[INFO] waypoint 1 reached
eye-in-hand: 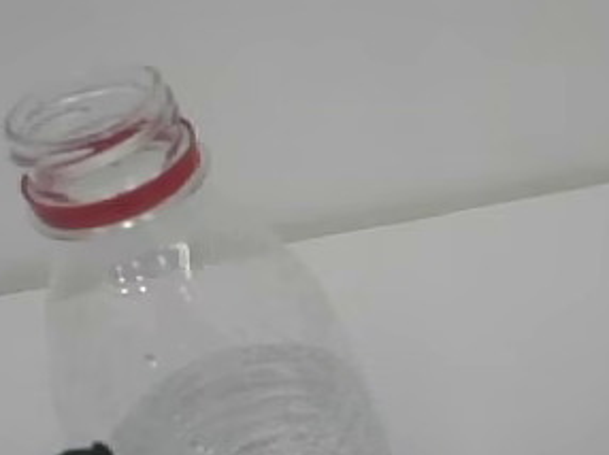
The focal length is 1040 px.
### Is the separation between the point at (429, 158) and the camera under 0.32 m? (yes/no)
no

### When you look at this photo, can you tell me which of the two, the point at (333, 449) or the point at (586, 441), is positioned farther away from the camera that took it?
the point at (586, 441)

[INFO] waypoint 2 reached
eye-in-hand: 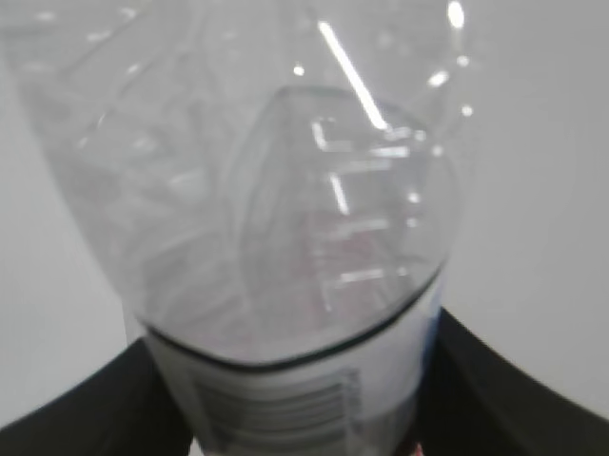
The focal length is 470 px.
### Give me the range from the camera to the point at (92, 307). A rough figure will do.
0.34 m

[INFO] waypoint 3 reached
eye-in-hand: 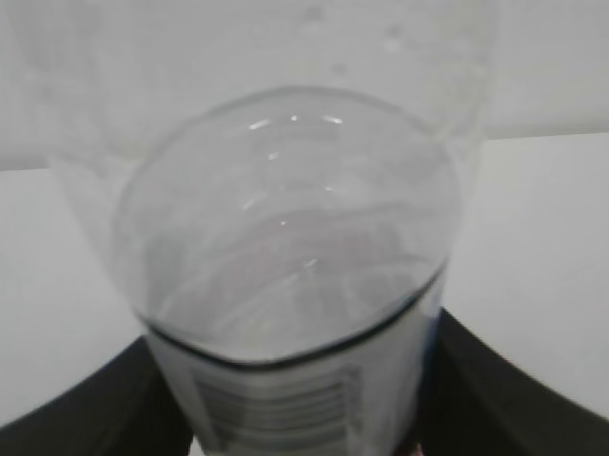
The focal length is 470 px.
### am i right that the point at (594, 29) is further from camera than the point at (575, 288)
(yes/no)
yes

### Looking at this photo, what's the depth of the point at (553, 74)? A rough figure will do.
0.31 m

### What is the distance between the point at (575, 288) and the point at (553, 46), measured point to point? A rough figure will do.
0.16 m

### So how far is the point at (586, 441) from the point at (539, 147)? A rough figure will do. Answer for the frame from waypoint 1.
0.18 m

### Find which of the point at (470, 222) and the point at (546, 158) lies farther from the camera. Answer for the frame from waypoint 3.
the point at (546, 158)

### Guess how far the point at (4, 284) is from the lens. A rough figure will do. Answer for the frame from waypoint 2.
0.31 m

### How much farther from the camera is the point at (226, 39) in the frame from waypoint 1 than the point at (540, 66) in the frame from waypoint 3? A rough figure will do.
0.18 m

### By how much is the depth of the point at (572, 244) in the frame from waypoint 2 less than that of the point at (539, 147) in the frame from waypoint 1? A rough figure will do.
0.22 m

